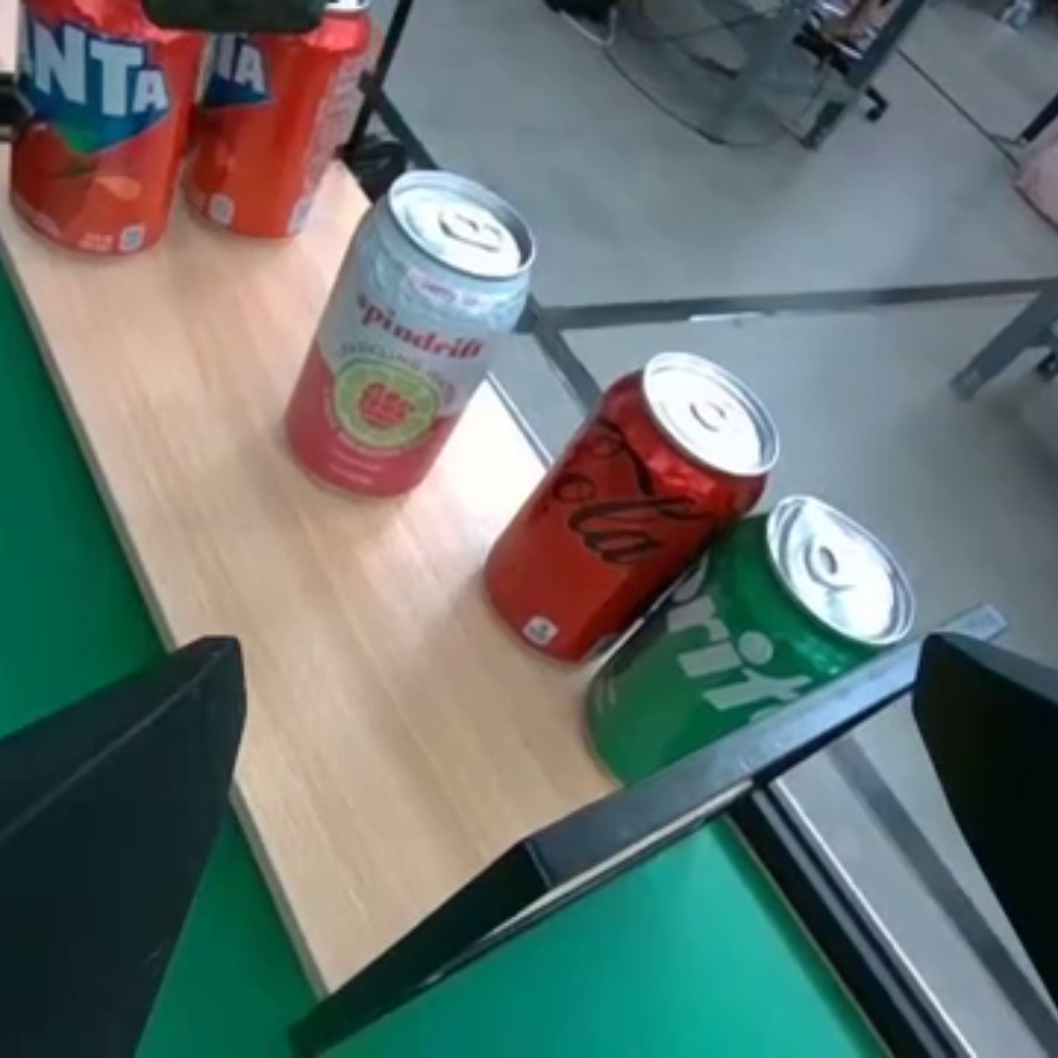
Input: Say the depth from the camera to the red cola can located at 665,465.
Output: It's 31.1 centimeters away.
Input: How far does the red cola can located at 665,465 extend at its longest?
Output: It measures roughly 12.7 centimeters.
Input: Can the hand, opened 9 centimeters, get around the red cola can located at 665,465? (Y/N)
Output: Y
